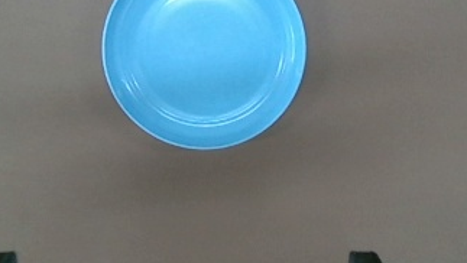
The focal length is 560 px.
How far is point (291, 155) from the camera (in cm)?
58.4
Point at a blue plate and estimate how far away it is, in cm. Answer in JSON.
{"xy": [204, 32], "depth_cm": 55.8}
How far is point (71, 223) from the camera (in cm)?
59.1
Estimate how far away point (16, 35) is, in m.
0.559
